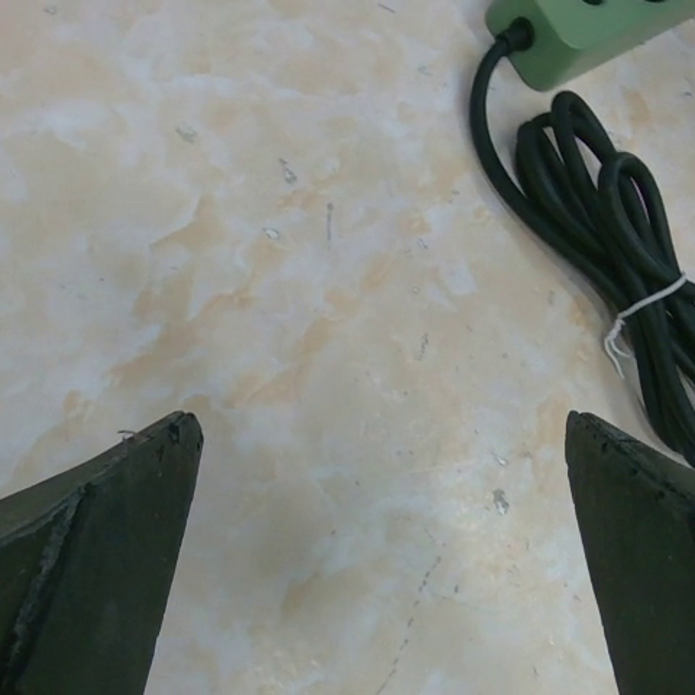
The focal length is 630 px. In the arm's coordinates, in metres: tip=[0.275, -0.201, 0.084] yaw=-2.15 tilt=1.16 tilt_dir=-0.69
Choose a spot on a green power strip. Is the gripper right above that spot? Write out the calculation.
Green power strip: at (585, 29)
Where the gripper would land: (326, 458)
Gap right in the image ≈ 0.097 m
Gap up in the image ≈ 0.175 m
Image right, in the arm's axes = (cos(yaw), sin(yaw)) = (cos(-2.15), sin(-2.15)) = (-0.547, -0.837)
Image up, in the arm's axes = (-sin(yaw), cos(yaw)) = (0.837, -0.547)
Move = gap right × image right + gap up × image up = 0.097 × (-0.547, -0.837) + 0.175 × (0.837, -0.547) = (0.093, -0.177) m
Goal = tip + move = (0.275, -0.201) + (0.093, -0.177) = (0.368, -0.378) m
Distance to move = √(0.093² + (-0.177)²) = 0.200 m
Lined up (within 0.02 m)? 0.200 ≥ 0.02, so no
